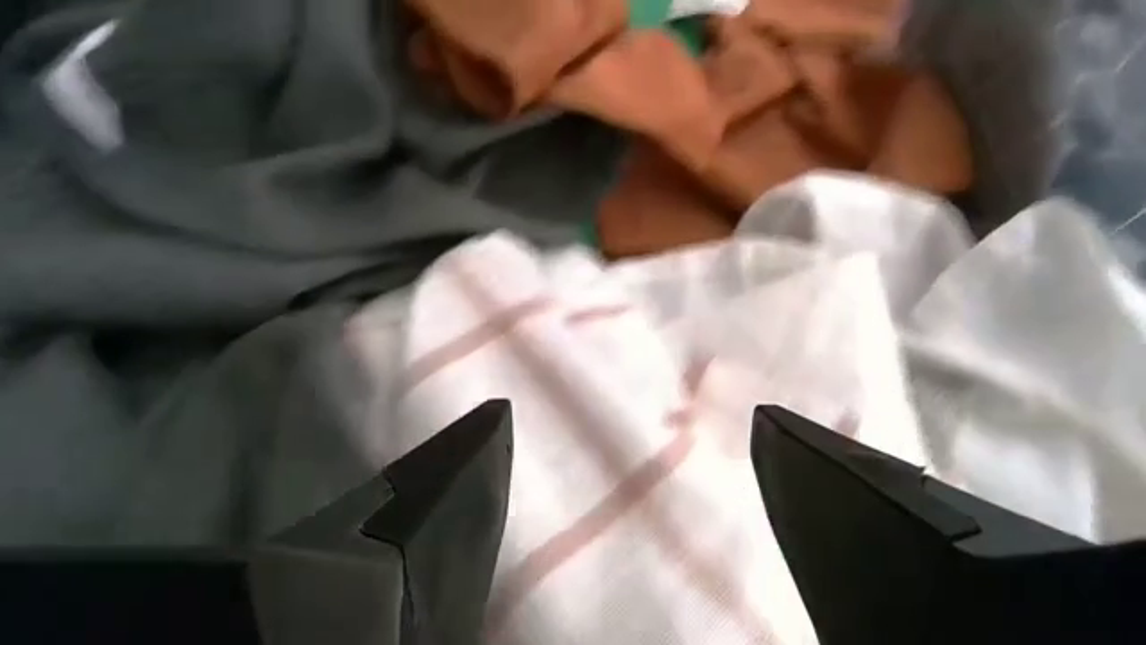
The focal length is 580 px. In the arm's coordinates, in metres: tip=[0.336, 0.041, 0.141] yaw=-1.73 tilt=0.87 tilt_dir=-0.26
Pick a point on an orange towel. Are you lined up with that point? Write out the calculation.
Orange towel: at (790, 104)
Where the gripper would land if lowered straight down: (599, 485)
Error right in the picture ≈ 0.131 m
Error up in the picture ≈ 0.248 m
Picture right, in the arm's axes = (cos(yaw), sin(yaw)) = (cos(-1.73), sin(-1.73)) = (-0.159, -0.987)
Picture up, in the arm's axes = (-sin(yaw), cos(yaw)) = (0.987, -0.159)
Move = error right * picture right + error up * picture up = 0.131 * (-0.159, -0.987) + 0.248 * (0.987, -0.159) = (0.224, -0.169) m
Goal = tip + move = (0.336, 0.041) + (0.224, -0.169) = (0.560, -0.128) m
Length of the move = sqrt(0.224^2 + (-0.169)^2) = 0.281 m
Lined up (within 0.02 m)? 0.281 >= 0.02, so no
